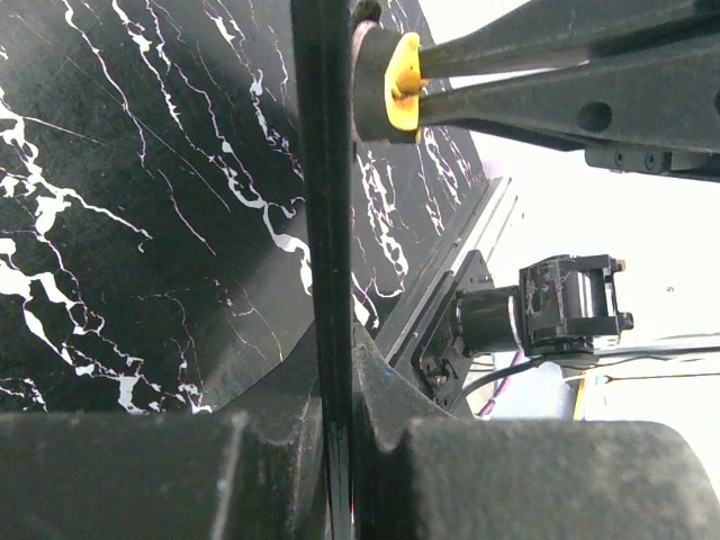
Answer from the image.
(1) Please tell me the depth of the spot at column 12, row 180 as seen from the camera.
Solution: 7.6 in
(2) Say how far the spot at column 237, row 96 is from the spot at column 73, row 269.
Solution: 6.1 in
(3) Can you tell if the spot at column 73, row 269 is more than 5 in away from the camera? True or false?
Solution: true
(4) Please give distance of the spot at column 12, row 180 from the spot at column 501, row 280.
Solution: 21.1 in
